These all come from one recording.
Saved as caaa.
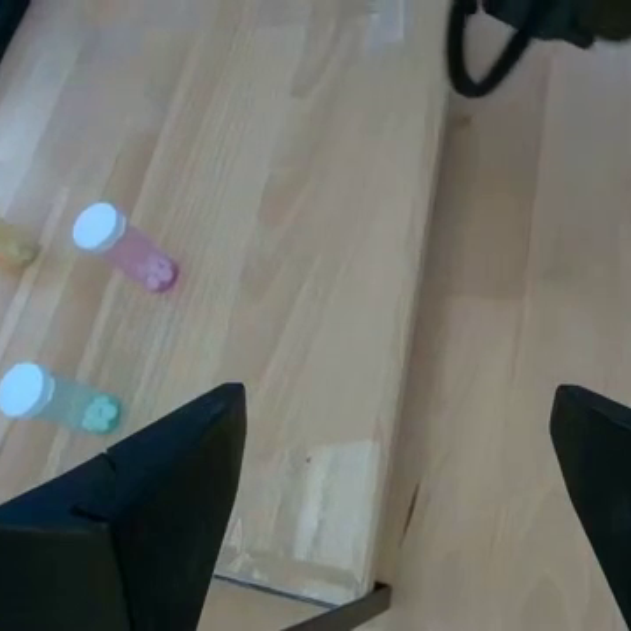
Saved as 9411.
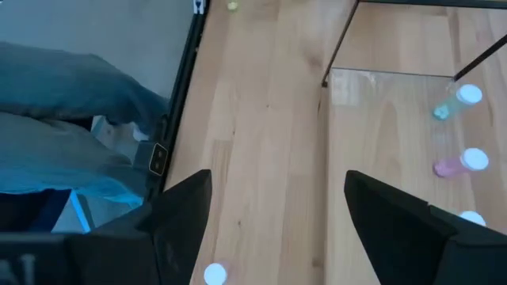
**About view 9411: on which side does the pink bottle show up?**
right

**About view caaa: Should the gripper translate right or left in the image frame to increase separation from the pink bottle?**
right

